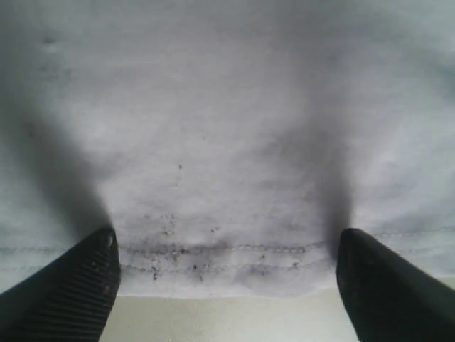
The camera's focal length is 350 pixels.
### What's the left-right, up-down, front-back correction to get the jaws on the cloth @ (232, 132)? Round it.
Right by 0.00m; up by 0.04m; forward by 0.01m.

